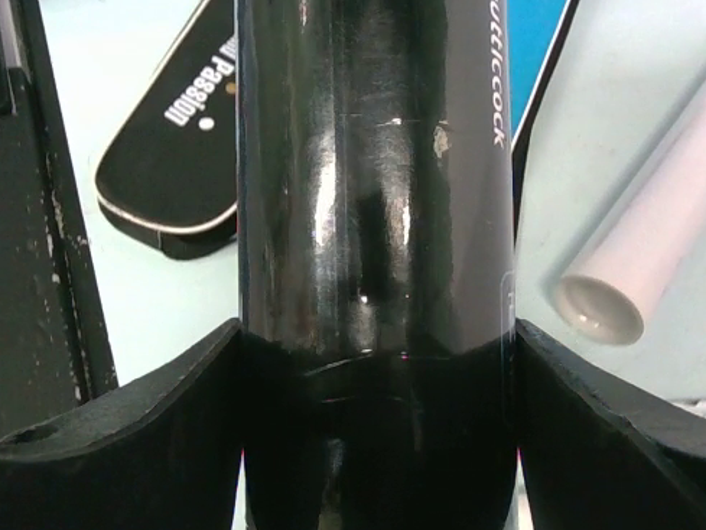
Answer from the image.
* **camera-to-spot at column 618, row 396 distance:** 8.9cm
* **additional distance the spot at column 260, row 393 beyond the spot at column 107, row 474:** 4.6cm
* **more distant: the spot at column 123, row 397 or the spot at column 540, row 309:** the spot at column 540, row 309
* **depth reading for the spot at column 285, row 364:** 10.9cm
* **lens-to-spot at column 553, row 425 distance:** 10.2cm
